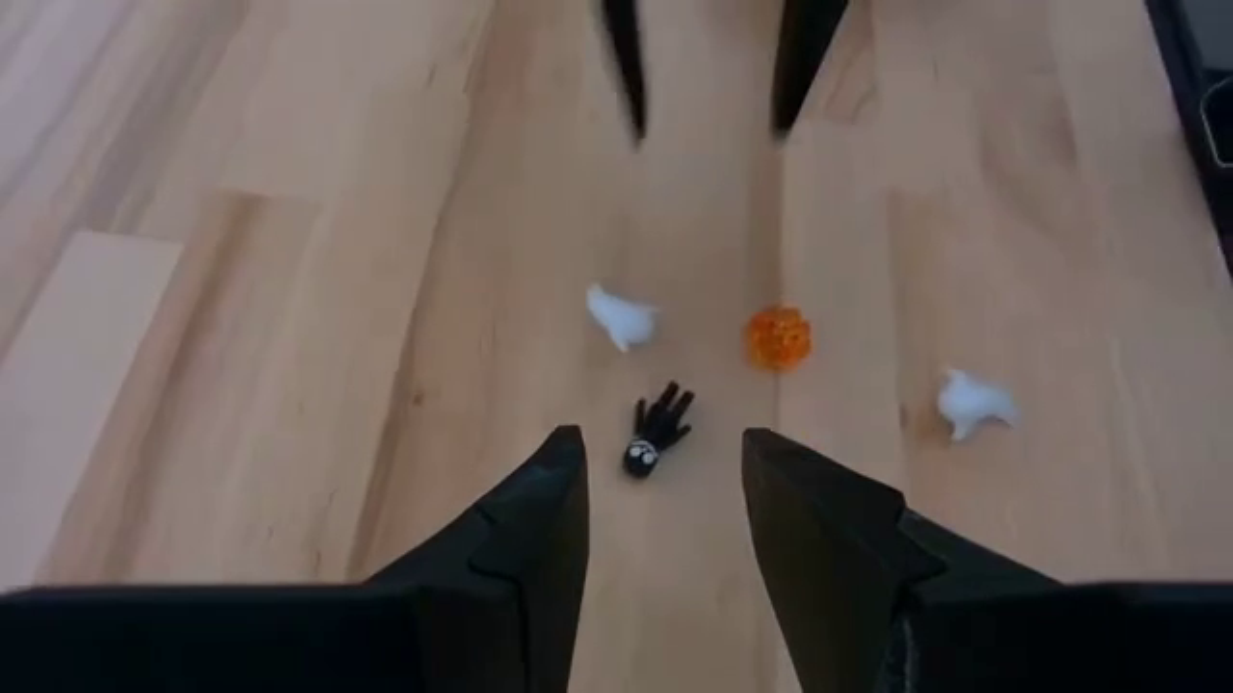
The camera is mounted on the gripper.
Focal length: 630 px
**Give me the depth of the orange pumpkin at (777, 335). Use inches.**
9 inches

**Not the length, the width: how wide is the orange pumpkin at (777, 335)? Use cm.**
2 centimeters

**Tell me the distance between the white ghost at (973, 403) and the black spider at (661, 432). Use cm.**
12 centimeters

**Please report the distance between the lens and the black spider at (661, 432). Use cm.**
22 centimeters

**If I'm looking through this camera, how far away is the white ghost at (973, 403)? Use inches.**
9 inches

